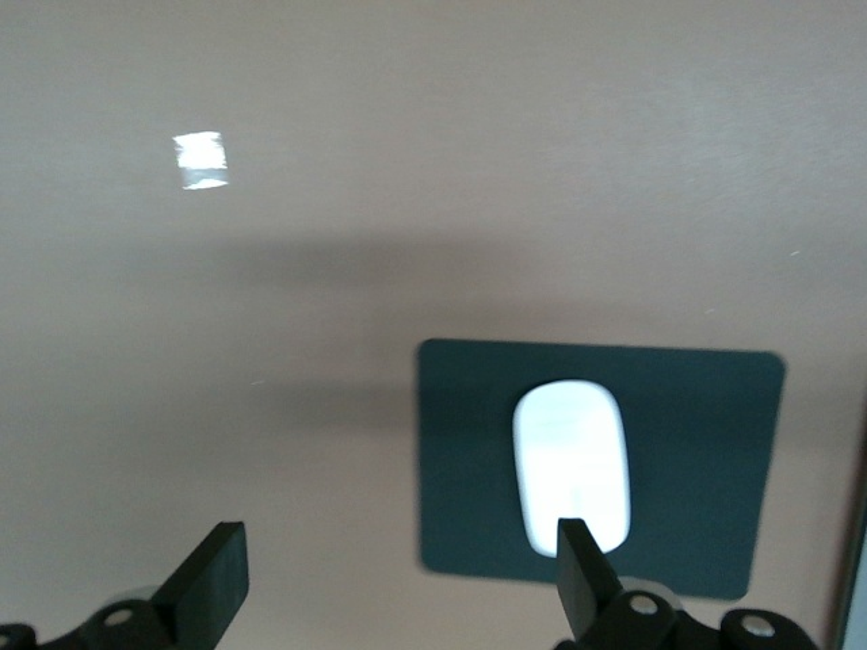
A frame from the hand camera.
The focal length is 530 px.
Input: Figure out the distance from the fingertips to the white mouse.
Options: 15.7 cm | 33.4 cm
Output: 15.7 cm
